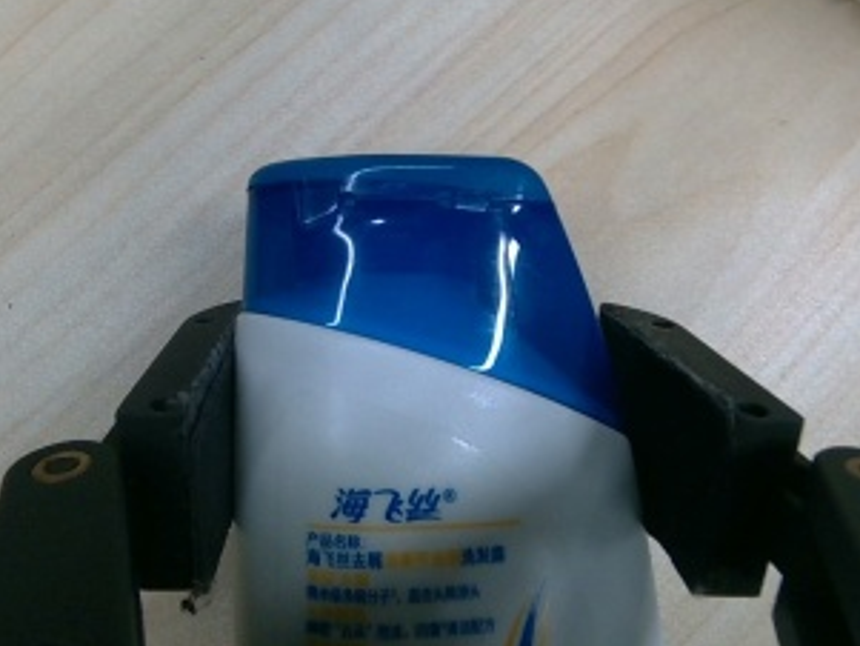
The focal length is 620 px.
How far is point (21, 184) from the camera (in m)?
0.113
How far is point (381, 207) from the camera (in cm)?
6.6
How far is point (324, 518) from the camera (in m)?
0.063
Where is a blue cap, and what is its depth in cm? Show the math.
Location: (410, 252)
Edges: (250, 193), (590, 302)
Size in the image = sqrt((590 - 250)^2 + (302 - 193)^2) = 357 px
Physical size: about 4.0 cm
Depth = focal length * physical size / size in the image = 620 * 4.0 / 357 = 6.9 cm
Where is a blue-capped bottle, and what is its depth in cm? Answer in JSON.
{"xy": [441, 530], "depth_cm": 6.2}
